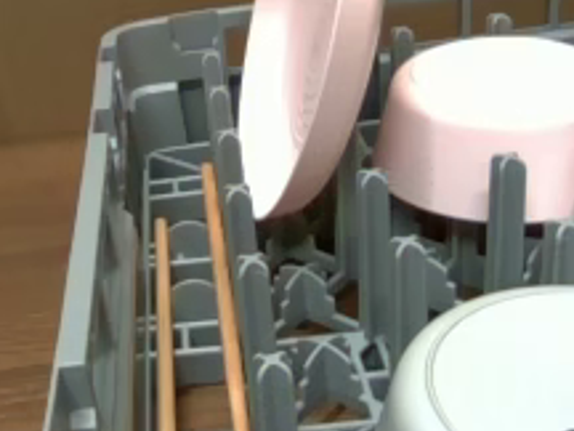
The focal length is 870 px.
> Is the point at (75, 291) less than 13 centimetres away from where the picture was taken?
No.
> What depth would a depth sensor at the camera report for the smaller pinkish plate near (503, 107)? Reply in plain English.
Its depth is about 38.8 centimetres.
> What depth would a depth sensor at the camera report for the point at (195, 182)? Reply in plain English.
The depth is 50.9 centimetres.
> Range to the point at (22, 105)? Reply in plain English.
61.3 centimetres.
